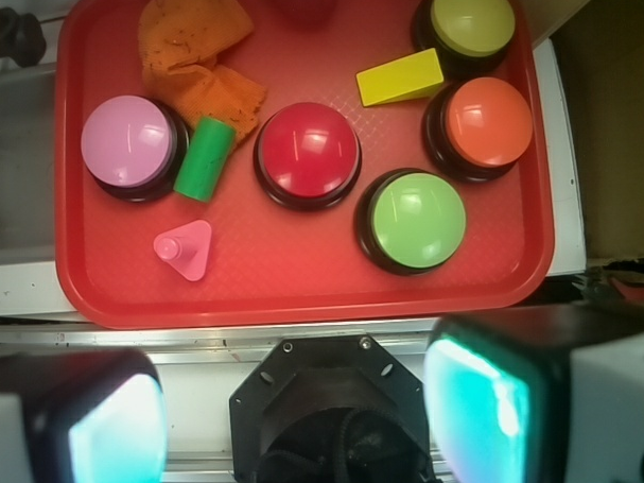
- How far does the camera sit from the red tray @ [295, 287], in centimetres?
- approx. 29.3 centimetres
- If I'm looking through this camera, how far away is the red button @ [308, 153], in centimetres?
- approx. 26.4 centimetres
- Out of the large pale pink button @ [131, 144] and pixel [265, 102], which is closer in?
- the large pale pink button @ [131, 144]
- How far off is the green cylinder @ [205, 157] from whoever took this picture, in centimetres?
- approx. 26.0 centimetres
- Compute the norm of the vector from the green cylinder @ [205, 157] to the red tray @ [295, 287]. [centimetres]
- approx. 12.6 centimetres
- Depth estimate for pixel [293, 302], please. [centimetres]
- approx. 28.6 centimetres
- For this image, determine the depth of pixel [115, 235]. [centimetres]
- approx. 27.9 centimetres
